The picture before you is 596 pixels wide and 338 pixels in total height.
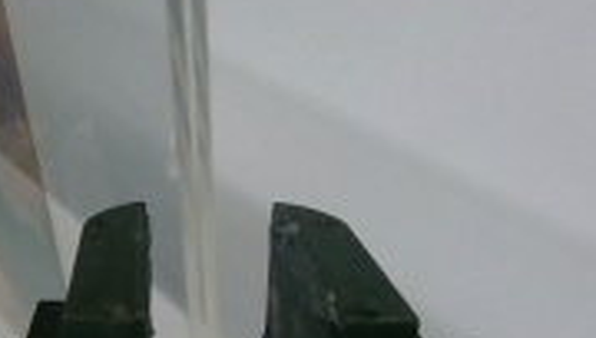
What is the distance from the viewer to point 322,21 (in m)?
0.452

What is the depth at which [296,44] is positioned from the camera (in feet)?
1.448

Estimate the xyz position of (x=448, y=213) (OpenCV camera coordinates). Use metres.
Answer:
(0.065, 0.021, 0.342)

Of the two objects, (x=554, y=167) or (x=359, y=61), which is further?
(x=359, y=61)

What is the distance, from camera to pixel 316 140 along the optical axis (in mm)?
384

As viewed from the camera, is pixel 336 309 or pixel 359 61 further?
pixel 359 61

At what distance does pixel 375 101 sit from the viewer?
0.399 meters

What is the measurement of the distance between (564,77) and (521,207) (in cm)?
8.6

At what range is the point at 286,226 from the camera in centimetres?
9.8

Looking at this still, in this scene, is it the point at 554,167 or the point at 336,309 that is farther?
the point at 554,167

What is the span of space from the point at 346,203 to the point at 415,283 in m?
0.054

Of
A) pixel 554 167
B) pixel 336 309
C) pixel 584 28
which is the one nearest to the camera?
pixel 336 309

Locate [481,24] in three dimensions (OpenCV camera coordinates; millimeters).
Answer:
(97, -78, 429)

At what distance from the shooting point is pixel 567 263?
31.8 centimetres

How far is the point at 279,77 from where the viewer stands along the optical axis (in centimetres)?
42.3

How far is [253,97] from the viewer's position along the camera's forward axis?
0.414 m

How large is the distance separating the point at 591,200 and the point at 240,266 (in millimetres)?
153

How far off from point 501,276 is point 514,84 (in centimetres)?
11.8

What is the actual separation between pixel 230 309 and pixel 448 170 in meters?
0.123

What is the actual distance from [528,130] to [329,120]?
9.4 cm

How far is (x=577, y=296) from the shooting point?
307 millimetres

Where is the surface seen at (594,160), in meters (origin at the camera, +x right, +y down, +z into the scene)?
(0.128, -0.003, 0.353)

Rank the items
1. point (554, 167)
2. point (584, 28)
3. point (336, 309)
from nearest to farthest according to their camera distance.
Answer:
point (336, 309), point (554, 167), point (584, 28)
